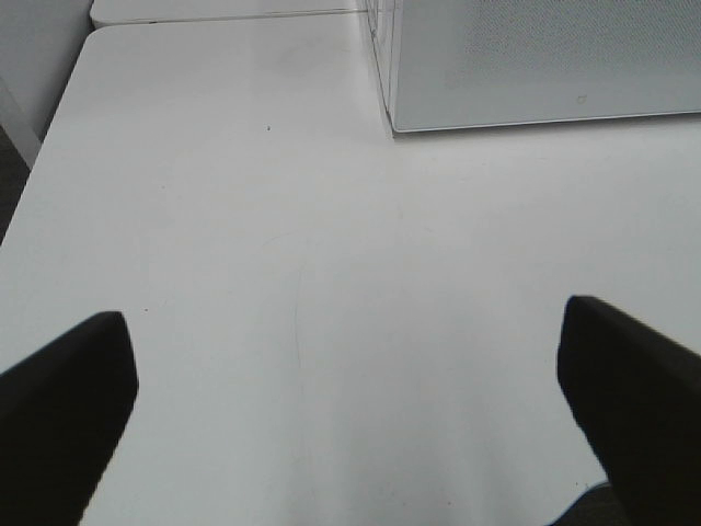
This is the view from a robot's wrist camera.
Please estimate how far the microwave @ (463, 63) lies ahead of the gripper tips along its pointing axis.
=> 0.39 m
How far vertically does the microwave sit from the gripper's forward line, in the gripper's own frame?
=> 0.05 m up
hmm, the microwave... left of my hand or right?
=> right
